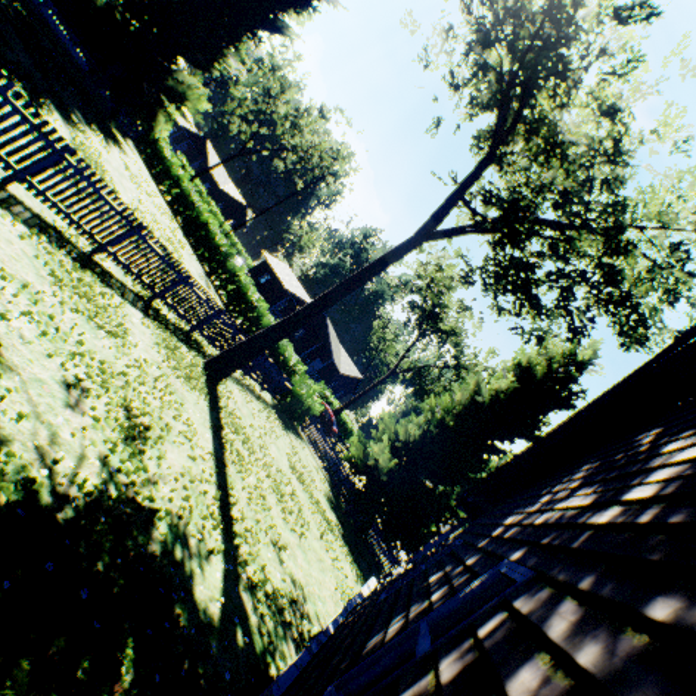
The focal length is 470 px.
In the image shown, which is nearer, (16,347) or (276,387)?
(16,347)

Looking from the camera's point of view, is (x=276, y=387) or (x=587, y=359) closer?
(x=276, y=387)

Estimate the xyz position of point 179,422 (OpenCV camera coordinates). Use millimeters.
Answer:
(-3530, 1534, 10054)

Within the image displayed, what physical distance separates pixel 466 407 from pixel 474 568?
21143mm

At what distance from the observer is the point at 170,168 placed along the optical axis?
3445 cm

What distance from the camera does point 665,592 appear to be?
146 cm

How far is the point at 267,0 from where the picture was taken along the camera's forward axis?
1092 inches

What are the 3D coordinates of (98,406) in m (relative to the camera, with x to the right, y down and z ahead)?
(-3.75, 0.86, 7.24)

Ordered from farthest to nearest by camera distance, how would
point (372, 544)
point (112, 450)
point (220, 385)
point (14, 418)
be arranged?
point (372, 544)
point (220, 385)
point (112, 450)
point (14, 418)

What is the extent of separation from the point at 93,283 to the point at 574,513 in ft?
32.2

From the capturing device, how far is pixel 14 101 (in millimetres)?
7716

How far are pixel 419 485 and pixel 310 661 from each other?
17.7m

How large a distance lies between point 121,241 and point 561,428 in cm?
1020

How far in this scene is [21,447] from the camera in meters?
5.18

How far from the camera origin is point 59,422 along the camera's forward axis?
19.5ft

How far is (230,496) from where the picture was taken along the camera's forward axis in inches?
409

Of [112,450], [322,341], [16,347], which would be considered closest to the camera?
[16,347]

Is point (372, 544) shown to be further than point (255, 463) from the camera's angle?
Yes

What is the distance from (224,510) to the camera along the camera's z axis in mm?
9384

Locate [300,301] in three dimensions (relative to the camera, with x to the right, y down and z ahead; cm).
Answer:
(-586, -581, 5776)

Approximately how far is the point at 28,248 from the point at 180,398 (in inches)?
173

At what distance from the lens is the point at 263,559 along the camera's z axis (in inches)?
394

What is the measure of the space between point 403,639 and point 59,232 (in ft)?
33.1
